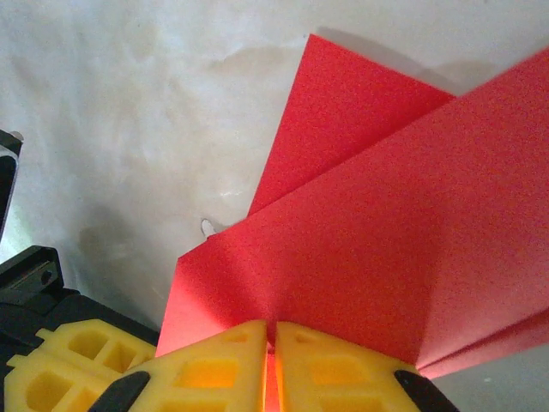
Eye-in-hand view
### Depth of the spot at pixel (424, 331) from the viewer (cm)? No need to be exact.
7

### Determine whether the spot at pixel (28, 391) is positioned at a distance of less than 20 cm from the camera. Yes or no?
yes

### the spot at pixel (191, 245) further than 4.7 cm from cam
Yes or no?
yes

